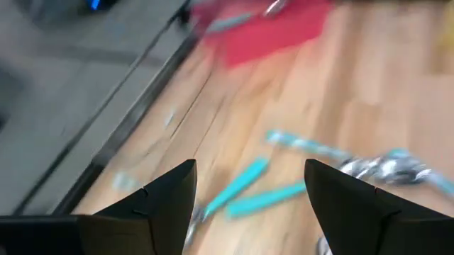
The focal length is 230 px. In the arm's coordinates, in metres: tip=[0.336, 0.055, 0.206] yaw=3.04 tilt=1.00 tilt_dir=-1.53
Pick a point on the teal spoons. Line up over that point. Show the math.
Teal spoons: pixel (237, 185)
Going straight down, the gripper lands at: (274, 246)
Gap right in the image ≈ -0.042 m
Gap up in the image ≈ 0.077 m
Image right, in the arm's axes = (cos(yaw), sin(yaw)) = (cos(3.04), sin(3.04)) = (-0.995, 0.101)
Image up, in the arm's axes = (-sin(yaw), cos(yaw)) = (-0.101, -0.995)
Move = gap right · image right + gap up · image up = -0.042 · (-0.995, 0.101) + 0.077 · (-0.101, -0.995) = (0.034, -0.081) m
Target = tip + move = (0.336, 0.055) + (0.034, -0.081) = (0.370, -0.026) m
Length of the move = √(0.034² + (-0.081)²) = 0.088 m
Lined up already (within 0.02 m)? 0.088 ≥ 0.02, so no
